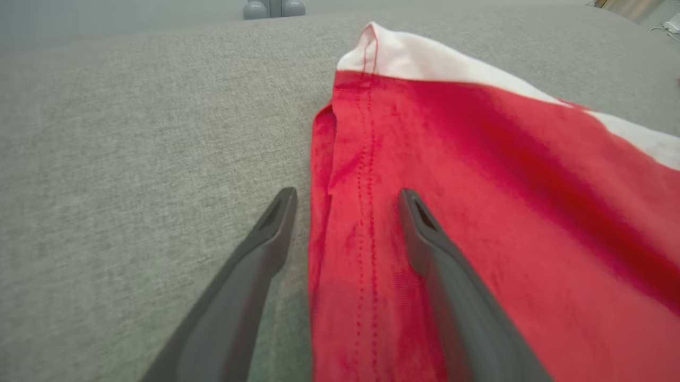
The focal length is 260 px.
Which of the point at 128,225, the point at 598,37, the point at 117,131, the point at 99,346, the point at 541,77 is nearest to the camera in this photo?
the point at 99,346

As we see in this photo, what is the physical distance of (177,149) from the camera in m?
0.119

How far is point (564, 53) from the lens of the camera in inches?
9.38

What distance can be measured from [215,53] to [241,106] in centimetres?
5.7

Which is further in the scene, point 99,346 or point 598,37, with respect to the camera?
point 598,37

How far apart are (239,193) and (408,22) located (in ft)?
0.711

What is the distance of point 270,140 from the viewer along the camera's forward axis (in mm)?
129

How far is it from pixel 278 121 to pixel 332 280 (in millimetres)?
87

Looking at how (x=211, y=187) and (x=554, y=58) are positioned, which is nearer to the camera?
(x=211, y=187)

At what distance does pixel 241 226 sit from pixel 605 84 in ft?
1.036

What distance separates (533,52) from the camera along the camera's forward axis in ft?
0.750

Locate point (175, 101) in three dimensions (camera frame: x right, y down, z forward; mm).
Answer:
(-87, -43, 136)

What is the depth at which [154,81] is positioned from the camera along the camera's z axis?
0.468 feet

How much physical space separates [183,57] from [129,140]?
71 mm

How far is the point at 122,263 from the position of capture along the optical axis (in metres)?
0.091

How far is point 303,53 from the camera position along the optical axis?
0.175 m

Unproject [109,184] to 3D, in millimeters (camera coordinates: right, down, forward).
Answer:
(-96, 1, 106)

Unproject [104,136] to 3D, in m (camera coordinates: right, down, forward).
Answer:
(-0.110, -0.022, 0.118)

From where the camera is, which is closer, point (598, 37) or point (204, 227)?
point (204, 227)

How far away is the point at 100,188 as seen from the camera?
0.343 ft

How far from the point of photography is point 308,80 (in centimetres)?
15.8

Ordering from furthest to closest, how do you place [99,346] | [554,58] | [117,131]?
1. [554,58]
2. [117,131]
3. [99,346]

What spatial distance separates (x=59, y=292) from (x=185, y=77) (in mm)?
119
